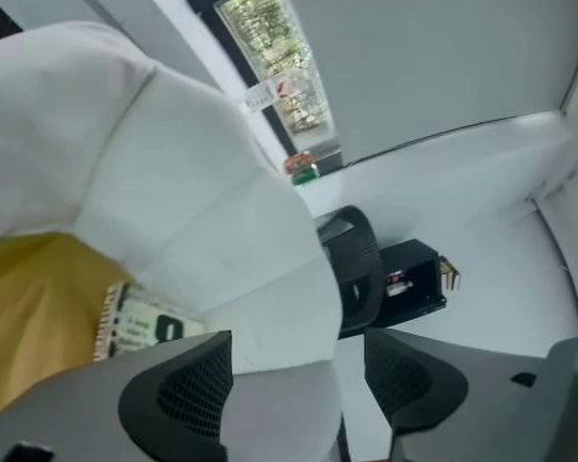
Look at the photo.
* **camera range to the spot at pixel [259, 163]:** 37.7cm
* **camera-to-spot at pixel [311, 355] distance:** 37.8cm
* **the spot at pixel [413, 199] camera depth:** 93.7cm
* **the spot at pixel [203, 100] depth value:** 24.9cm
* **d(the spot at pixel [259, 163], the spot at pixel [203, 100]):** 16.2cm
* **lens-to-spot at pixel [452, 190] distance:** 90.4cm
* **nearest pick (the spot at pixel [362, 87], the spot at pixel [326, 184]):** The spot at pixel [362, 87]
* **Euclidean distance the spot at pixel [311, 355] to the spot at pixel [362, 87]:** 93.4cm
